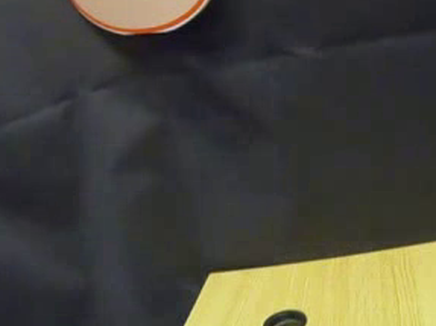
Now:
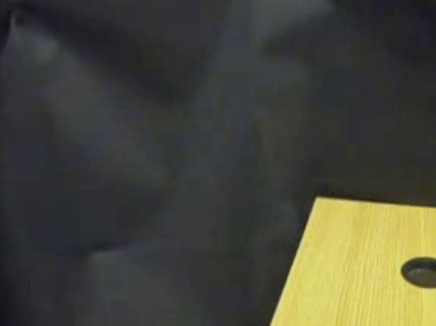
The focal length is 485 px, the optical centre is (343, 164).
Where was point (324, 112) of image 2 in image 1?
[174, 207]
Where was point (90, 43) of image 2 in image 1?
out of view
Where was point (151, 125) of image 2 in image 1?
[59, 243]
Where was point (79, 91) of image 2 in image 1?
[1, 229]
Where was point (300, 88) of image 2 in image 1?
[147, 193]
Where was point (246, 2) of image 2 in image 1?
[83, 137]
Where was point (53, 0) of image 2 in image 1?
out of view
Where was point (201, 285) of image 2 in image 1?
out of view
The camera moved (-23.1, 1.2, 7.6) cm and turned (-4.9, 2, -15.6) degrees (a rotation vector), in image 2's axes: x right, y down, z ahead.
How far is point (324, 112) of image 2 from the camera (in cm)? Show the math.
In image 1: (174, 207)
Lens distortion: too large to triangulate
Depth by eye ≈ 54.3 cm
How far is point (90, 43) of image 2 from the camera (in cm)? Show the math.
In image 1: out of view, so can't triangulate
Depth by eye ≈ 48.3 cm
